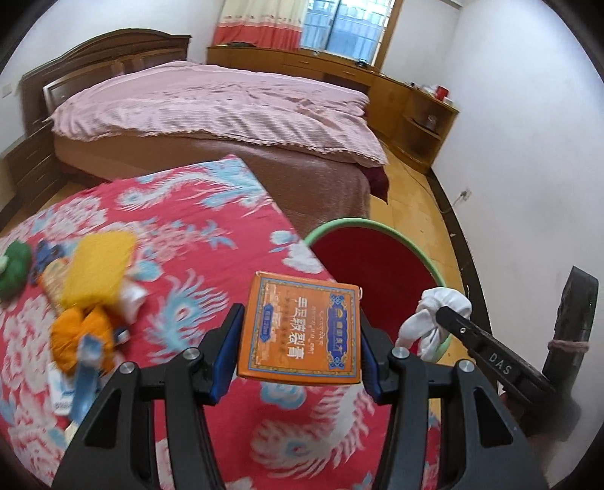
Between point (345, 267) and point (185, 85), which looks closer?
point (345, 267)

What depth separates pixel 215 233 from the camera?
25.7 cm

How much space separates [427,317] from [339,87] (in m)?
2.059

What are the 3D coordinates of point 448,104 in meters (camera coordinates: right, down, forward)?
(1.478, -1.434, 1.607)

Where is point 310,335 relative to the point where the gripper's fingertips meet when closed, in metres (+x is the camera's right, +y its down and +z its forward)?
(0.005, 0.001, -0.038)

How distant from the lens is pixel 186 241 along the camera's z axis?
240 mm

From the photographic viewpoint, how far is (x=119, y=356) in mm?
132

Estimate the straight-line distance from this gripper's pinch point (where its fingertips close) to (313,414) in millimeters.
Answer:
98

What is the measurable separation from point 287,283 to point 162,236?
0.206 m

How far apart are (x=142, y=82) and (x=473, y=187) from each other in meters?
2.474

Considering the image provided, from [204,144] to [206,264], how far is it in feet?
1.994

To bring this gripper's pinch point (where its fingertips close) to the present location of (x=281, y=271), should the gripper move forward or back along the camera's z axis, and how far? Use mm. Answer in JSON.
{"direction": "forward", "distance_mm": 109}

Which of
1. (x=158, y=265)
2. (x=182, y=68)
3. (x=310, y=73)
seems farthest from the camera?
(x=310, y=73)

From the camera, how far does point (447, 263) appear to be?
1203 mm

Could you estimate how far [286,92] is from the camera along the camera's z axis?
1136 mm

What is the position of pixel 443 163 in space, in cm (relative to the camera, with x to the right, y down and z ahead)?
(132.8, -79.8, 173.0)

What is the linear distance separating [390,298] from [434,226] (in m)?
1.321

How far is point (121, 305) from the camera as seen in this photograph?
145mm

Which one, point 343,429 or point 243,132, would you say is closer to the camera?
point 343,429

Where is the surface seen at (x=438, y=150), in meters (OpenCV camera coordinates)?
(1.381, -0.989, 1.853)

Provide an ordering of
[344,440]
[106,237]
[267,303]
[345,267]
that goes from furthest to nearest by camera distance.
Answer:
[345,267], [106,237], [344,440], [267,303]

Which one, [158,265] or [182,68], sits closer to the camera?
[158,265]

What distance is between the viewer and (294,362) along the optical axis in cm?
8.6

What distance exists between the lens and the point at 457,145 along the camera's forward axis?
4.978 ft

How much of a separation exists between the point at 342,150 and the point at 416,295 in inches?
18.35

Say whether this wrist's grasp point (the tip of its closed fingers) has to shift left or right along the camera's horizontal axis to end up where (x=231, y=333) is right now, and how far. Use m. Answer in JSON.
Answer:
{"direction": "left", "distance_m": 0.028}

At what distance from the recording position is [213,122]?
2.199 ft
